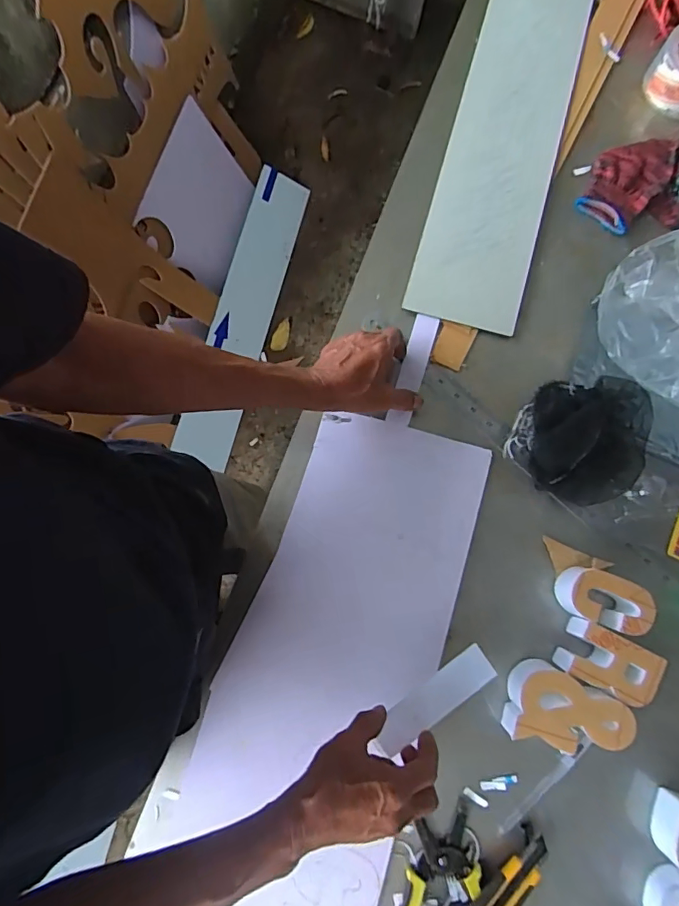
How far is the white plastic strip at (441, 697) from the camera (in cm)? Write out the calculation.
Edge pixels: (374, 753), (485, 656)
Physical span ≈ 14.3 cm
Apparent span = sqrt((485 - 374)^2 + (753 - 656)^2) = 147 px
Focal length ≈ 490 px
Distance = focal length * physical span / apparent span = 490 * 14.3 / 147 = 47.7 cm
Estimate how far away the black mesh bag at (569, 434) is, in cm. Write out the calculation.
Edge pixels: (505, 442), (647, 441)
Physical span ≈ 15.4 cm
Apparent span = sqrt((647 - 505)^2 + (442 - 441)^2) = 142 px
Distance = focal length * physical span / apparent span = 490 * 15.4 / 142 = 53.1 cm
